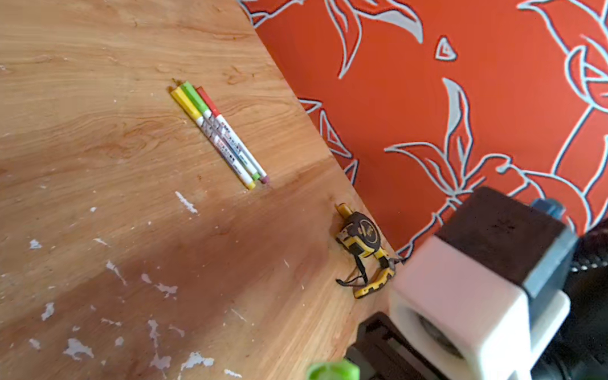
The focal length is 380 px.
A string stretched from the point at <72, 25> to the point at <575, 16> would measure 69.3 centimeters.
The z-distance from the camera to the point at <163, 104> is 43.8 centimeters.
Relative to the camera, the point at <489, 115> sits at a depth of 67.2 centimeters.
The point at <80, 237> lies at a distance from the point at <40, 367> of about 8.8 centimeters.
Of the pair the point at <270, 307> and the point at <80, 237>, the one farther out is the point at <270, 307>.
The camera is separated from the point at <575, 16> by 58.3 centimeters.
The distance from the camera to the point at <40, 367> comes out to 24.3 centimeters.
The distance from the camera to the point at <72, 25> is 39.5 centimeters.
